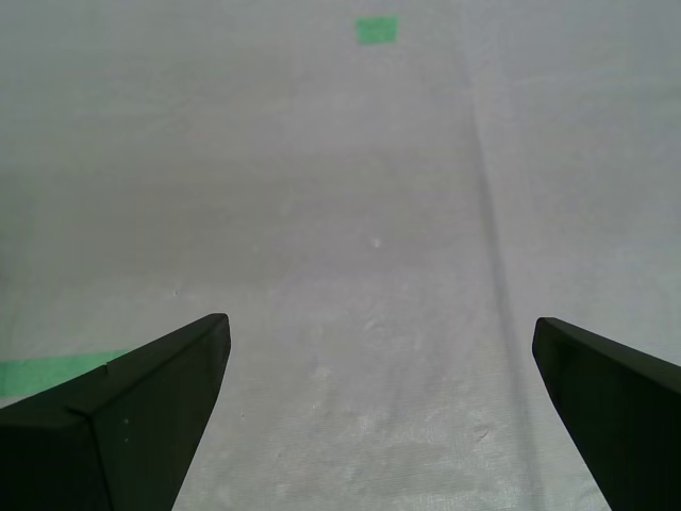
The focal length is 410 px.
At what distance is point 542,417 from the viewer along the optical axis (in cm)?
23.0

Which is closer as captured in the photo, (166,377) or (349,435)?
(166,377)

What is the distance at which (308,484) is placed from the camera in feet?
0.702

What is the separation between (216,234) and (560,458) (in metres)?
0.233

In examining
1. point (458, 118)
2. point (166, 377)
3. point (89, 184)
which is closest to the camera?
point (166, 377)

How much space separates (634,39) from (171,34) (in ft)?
1.078

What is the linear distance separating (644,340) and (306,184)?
224mm

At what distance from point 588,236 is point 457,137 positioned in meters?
0.104

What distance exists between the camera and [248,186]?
0.252 m

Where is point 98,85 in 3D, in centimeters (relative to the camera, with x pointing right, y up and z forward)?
(-16.1, 11.1, 26.3)

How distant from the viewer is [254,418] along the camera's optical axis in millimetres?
220

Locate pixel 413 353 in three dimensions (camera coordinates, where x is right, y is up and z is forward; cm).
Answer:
(3.7, -5.5, 23.3)

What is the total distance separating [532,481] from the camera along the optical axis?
22.2 centimetres

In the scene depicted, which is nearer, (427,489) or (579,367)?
(579,367)

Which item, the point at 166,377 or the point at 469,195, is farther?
the point at 469,195

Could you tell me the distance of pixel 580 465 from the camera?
0.741ft

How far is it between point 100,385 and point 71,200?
224 mm

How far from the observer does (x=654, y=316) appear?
0.814 feet

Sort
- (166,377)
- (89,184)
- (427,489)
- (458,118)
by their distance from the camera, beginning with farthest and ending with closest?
(458,118), (89,184), (427,489), (166,377)

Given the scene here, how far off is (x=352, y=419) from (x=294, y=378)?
0.128ft

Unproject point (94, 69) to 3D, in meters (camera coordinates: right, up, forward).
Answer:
(-0.166, 0.123, 0.266)

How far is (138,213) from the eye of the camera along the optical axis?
244 millimetres

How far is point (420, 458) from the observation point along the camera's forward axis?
220 mm
